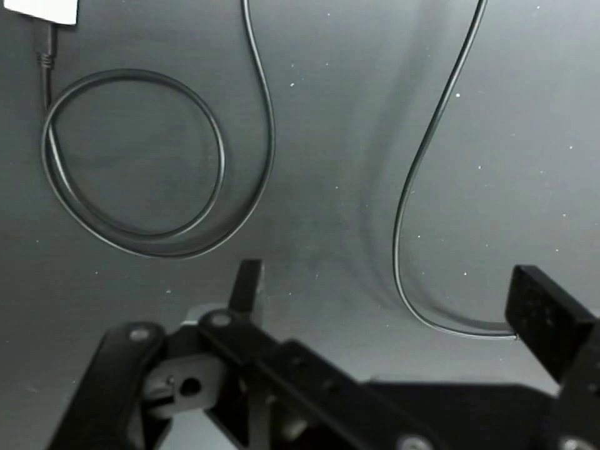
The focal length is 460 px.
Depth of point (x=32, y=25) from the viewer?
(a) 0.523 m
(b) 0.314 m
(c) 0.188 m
b
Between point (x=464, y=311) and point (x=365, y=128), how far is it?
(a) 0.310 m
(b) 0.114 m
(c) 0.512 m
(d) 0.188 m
d
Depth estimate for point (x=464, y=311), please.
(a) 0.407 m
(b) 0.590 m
a
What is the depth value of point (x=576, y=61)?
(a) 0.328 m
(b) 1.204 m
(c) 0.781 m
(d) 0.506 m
a
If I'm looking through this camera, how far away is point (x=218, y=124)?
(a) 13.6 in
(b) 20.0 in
a
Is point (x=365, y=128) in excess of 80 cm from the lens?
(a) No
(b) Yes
a
